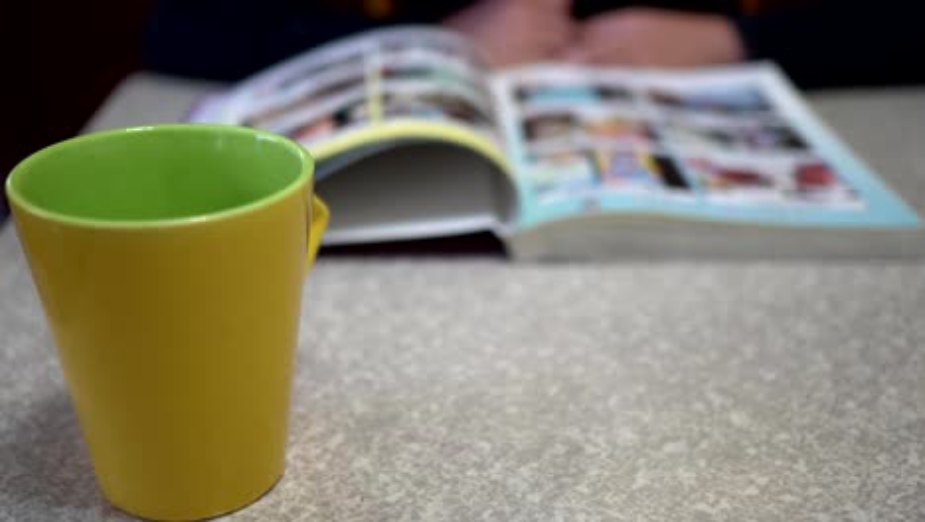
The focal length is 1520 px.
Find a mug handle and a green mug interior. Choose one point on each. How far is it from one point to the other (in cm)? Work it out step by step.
Mug handle: at (315, 228), depth ≈ 45.1 cm
Green mug interior: at (159, 173), depth ≈ 43.9 cm
Offset across the image ≈ 4.7 cm
Depth offset = 45.1 - 43.9 = 1.2 cm
Total distance = sqrt(offset across the image^2 + depth offset^2) = sqrt(4.7^2 + 1.2^2) = 4.9 cm
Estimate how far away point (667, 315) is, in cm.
52.6
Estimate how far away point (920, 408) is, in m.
0.468
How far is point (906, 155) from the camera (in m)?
0.667
